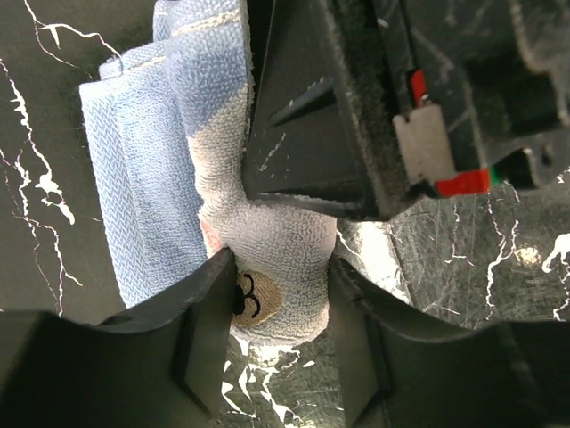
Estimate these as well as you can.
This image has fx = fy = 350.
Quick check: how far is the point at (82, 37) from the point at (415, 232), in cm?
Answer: 17.5 cm
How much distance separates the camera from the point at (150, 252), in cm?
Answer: 15.9 cm
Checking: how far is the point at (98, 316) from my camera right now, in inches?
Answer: 6.9 in
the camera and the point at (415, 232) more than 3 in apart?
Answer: yes
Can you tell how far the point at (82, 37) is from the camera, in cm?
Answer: 15.3 cm
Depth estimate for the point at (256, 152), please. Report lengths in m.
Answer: 0.108 m
